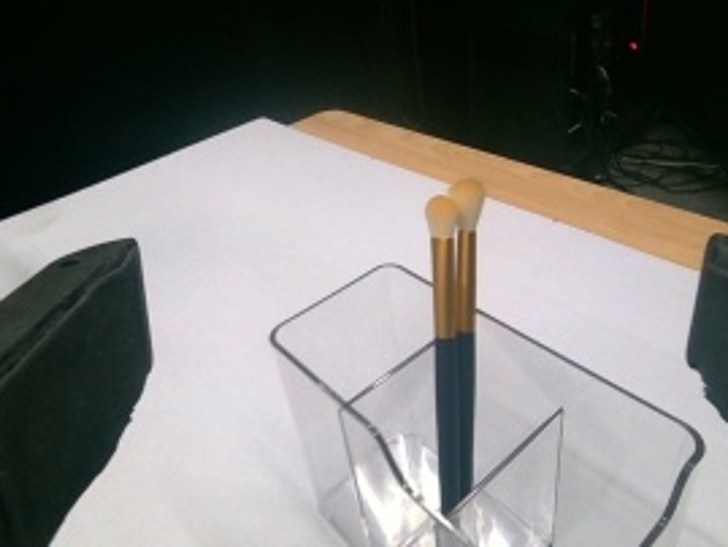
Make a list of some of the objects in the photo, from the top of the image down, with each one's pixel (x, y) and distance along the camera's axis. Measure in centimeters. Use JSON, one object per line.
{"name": "blue makeup brush", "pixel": [469, 193], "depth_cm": 19.9}
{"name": "blue makeup brush", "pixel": [442, 212], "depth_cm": 19.5}
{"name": "clear plastic organizer", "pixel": [564, 453], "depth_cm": 20.2}

